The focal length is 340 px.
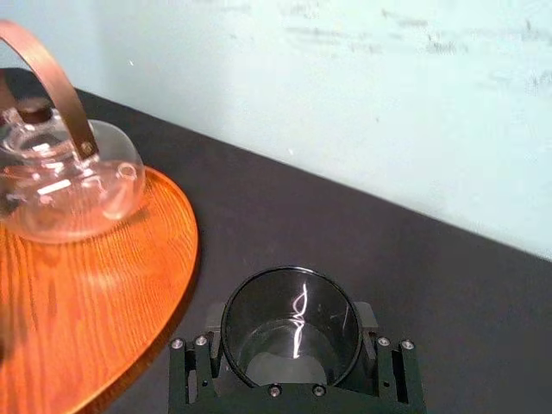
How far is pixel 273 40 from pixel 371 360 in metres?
0.34

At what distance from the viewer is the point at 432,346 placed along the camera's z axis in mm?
257

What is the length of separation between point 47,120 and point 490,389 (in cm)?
41.3

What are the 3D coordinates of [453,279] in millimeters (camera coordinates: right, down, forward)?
(158, 61, 304)

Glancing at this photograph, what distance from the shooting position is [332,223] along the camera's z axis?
1.178 feet

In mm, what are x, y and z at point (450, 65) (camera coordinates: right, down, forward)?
(149, -127, 290)

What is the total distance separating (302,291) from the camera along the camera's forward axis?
19.0 centimetres

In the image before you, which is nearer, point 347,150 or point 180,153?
point 347,150

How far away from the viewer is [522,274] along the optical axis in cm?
30.8

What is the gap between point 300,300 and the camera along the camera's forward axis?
19.3 cm

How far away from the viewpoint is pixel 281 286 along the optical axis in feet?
0.62

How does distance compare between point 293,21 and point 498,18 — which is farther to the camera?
point 293,21

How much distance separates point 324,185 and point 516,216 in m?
0.20

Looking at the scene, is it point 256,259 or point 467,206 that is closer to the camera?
point 256,259

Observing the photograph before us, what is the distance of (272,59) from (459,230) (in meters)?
0.28

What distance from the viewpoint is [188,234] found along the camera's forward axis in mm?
340

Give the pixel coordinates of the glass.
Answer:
(292,331)

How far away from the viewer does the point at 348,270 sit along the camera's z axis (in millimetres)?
313
